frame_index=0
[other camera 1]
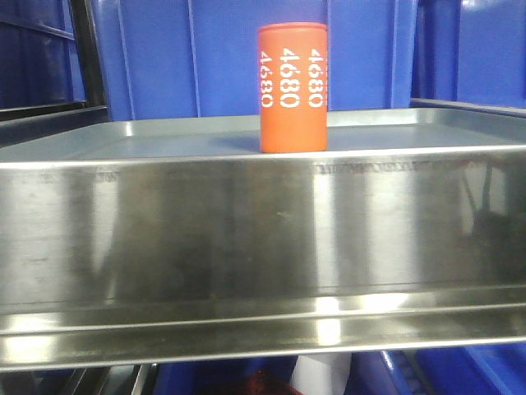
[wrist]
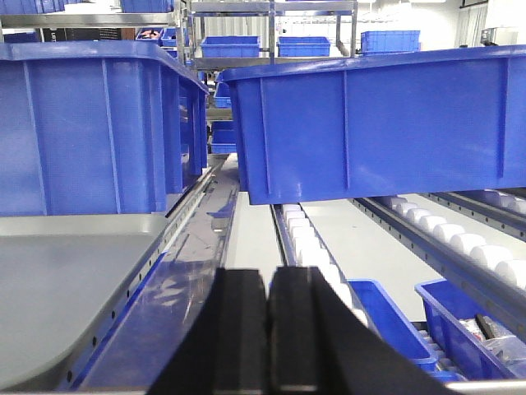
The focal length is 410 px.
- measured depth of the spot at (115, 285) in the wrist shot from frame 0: 298 mm
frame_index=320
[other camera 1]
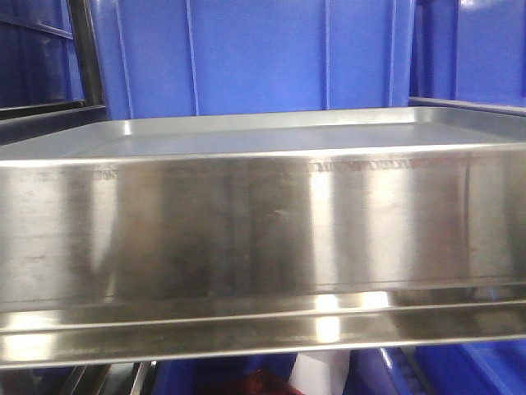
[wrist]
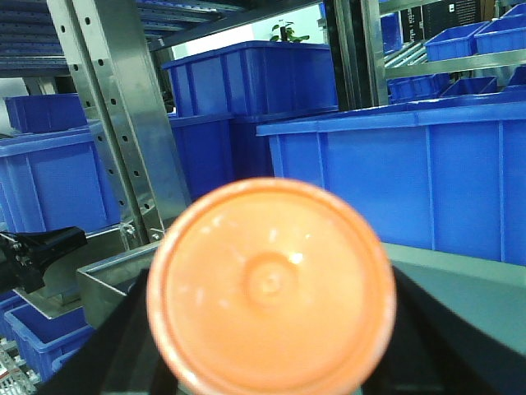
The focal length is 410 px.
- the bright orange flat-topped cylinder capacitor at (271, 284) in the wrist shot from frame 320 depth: 87 mm
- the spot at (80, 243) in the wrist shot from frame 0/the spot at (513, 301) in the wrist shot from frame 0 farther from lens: the spot at (80, 243) in the wrist shot from frame 0
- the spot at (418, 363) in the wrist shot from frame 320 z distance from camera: 84 mm
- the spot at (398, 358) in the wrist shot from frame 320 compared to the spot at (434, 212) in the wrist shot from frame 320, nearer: the spot at (398, 358) in the wrist shot from frame 320
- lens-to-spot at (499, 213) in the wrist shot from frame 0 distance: 492 mm
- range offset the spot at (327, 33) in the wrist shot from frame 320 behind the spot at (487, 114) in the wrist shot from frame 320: 534 mm
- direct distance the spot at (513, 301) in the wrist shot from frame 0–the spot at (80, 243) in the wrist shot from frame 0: 341 mm
